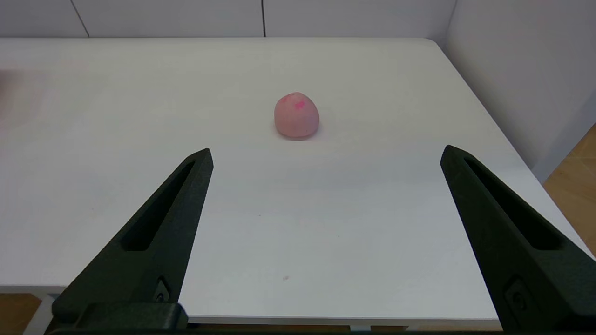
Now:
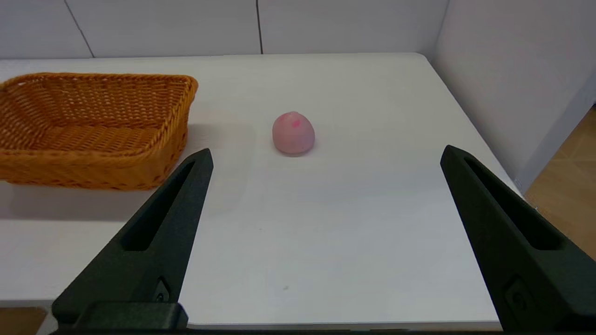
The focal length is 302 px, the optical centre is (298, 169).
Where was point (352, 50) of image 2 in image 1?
[360, 34]
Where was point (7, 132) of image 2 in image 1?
out of view
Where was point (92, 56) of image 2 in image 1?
[88, 35]
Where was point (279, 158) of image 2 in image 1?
[282, 142]
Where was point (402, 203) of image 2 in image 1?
[413, 191]
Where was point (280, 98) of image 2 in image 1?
[283, 82]
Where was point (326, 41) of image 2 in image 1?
[333, 24]
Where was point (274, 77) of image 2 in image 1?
[277, 60]
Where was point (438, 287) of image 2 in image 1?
[453, 281]
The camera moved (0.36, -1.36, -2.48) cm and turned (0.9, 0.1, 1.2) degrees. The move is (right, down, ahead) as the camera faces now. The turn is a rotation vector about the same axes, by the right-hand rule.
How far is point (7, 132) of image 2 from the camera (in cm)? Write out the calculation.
Match in image 1: out of view, so can't triangulate
Estimated depth ≈ 42.0 cm
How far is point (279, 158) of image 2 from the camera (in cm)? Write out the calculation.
Match in image 1: (282, 142)
Lens distortion: small
Without the rotation = (282, 142) rotated by (-0.9, -0.1, -1.2) degrees = (281, 147)
Parallax in y = 147 - 158 = -11 px
Pixels from centre = 147 - 169 = -22 px
Depth = (focal length × move down - pixels from centre × move ahead) / parallax = (302 × (-1.36) - (-22) × (-2.48)) / (-11) = (-410.72 - 54.56) / (-11) = -465.28 / (-11) = 42.3 cm
